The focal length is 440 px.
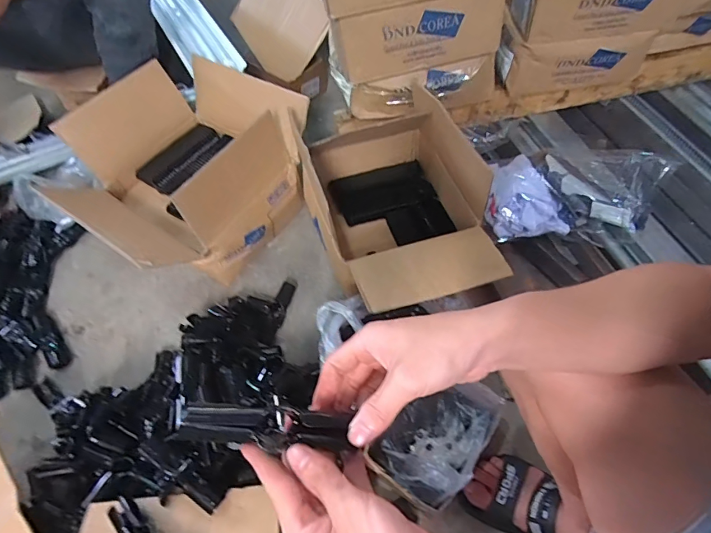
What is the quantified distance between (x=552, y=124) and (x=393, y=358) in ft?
3.117

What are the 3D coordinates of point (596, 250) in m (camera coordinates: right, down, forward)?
(0.490, -0.032, 0.866)

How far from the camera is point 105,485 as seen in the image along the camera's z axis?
674 millimetres

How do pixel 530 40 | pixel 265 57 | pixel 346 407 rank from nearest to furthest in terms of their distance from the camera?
pixel 346 407, pixel 530 40, pixel 265 57

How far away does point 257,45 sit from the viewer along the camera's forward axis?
123.4 cm

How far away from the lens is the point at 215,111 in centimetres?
98.7

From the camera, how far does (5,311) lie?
0.892 metres

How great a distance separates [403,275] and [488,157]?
0.443 metres

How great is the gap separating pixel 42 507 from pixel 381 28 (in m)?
0.914

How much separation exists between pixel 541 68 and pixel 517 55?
5.8 centimetres

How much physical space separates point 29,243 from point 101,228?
33.5 cm

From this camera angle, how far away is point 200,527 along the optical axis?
585 mm

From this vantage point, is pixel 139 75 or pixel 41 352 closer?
pixel 41 352

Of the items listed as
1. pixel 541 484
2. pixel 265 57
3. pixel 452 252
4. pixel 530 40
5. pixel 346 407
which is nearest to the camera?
pixel 346 407

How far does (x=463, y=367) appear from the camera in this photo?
0.311 metres

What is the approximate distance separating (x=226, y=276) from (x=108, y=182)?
321 mm

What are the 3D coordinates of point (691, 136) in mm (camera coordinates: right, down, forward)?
(803, -309, 1010)

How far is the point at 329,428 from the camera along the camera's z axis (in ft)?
1.071

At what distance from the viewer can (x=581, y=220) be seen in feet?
2.882

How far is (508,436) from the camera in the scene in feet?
2.422

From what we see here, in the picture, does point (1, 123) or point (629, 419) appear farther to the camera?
point (1, 123)

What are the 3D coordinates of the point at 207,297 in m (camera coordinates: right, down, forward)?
(-0.304, 0.064, 0.915)

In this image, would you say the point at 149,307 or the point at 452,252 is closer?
the point at 452,252
